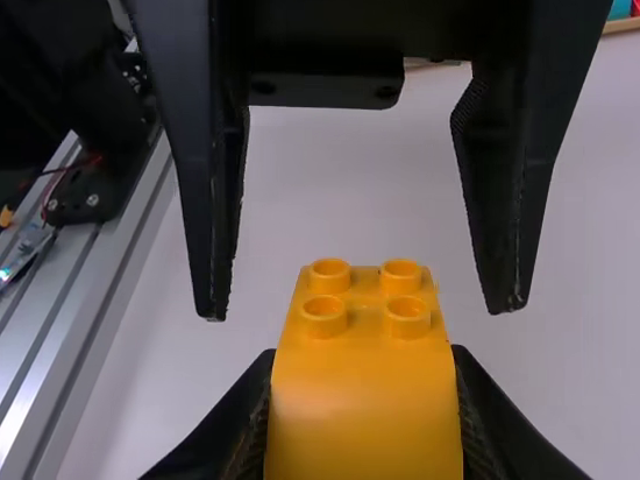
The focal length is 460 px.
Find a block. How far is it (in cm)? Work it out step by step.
Position in the image: (364, 401)
Edge pixels: (272, 369), (454, 369)
Size in the image = 454 − 272 = 182 px
Real size ≈ 3.1 cm
Depth = focal length × real size ÷ size in the image = 460 × 3.1 ÷ 182 = 7.8 cm
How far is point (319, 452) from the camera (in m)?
0.071
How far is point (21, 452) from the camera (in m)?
0.266
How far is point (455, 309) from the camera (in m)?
0.284
